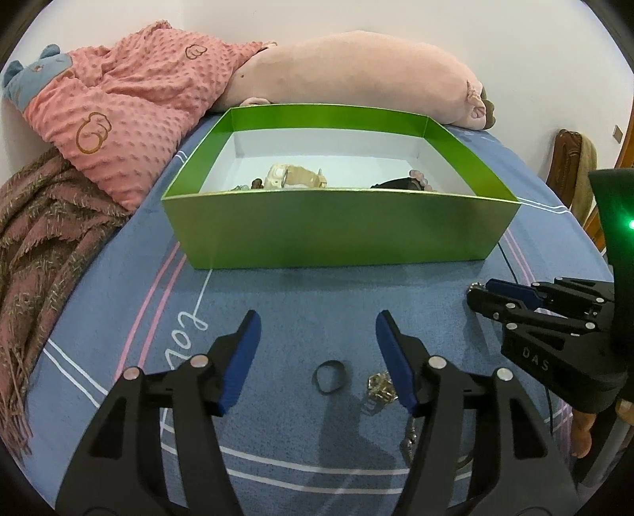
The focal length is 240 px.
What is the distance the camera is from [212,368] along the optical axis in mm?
71

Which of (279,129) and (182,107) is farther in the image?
(182,107)

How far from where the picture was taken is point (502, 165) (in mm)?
378

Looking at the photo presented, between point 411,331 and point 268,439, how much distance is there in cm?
11.8

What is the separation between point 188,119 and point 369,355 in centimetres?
46.9

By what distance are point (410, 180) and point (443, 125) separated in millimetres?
438

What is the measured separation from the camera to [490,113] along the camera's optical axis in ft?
1.61

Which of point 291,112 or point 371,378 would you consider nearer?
point 371,378

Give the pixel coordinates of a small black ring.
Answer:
(330, 376)

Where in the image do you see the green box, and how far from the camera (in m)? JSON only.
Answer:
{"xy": [337, 226], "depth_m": 0.158}

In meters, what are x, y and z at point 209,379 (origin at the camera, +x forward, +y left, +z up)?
(0.068, 0.036, -0.043)

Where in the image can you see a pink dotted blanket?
(131, 103)

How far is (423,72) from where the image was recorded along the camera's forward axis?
1.248ft

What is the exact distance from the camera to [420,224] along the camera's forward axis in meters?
0.16

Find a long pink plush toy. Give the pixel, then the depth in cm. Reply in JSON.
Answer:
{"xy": [357, 76], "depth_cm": 38.9}

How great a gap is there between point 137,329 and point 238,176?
20.7cm

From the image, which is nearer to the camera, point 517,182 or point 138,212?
point 138,212

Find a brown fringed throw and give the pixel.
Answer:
(44,222)

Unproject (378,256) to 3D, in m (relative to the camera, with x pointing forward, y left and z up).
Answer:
(0.185, -0.047, -0.003)

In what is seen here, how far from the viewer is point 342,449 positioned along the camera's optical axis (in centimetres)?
10.4

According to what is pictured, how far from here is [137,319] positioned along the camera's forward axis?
0.479 feet

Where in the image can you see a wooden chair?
(571, 171)

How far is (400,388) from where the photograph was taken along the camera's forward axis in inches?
2.97
